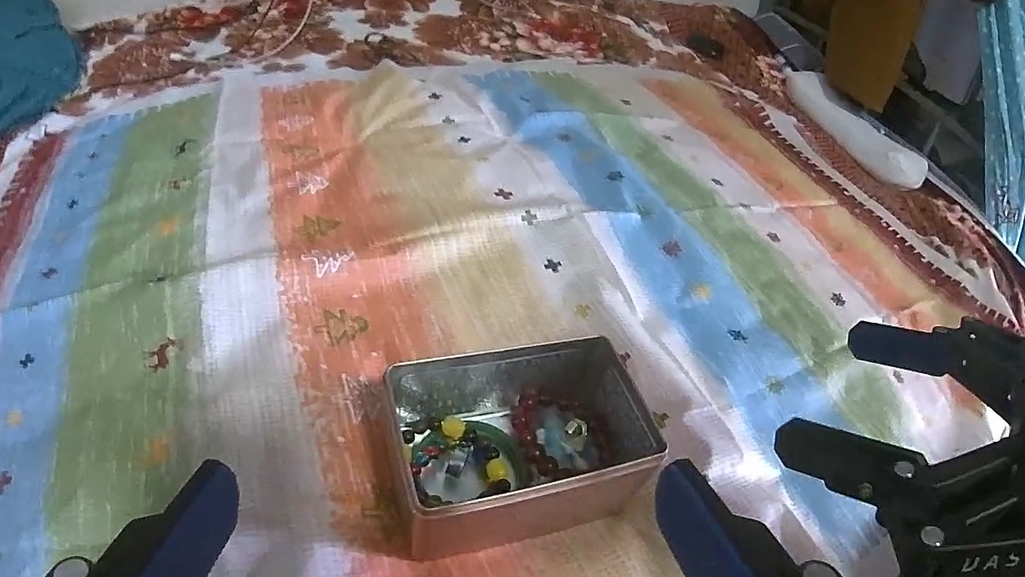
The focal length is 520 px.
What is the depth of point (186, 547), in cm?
8.5
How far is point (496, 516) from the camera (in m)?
0.243
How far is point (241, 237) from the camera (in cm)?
43.8
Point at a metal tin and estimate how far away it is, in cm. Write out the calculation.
Location: (476, 385)
Opposite edges: (507, 349), (543, 534)
Size in pixels = √((543 − 507)² + (534 − 349)²) = 188 px
True size ≈ 10.8 cm
Depth = focal length × true size / size in pixels = 520 × 10.8 / 188 = 29.9 cm
